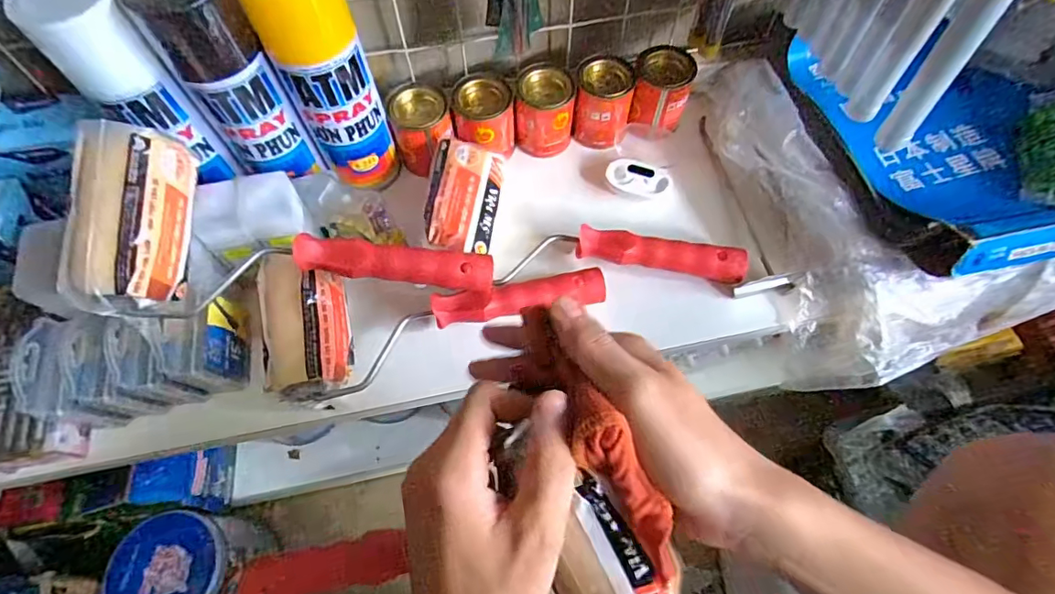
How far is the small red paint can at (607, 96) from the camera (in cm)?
49.0
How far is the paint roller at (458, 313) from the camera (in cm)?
41.6
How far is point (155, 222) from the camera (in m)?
0.35
